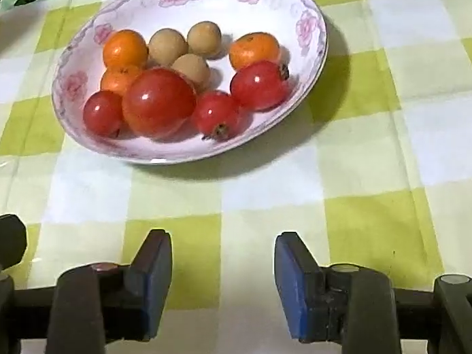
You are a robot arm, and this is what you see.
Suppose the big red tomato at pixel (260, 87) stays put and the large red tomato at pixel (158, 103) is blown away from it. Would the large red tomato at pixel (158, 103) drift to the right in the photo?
no
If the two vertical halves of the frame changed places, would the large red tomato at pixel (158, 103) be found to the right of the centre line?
yes
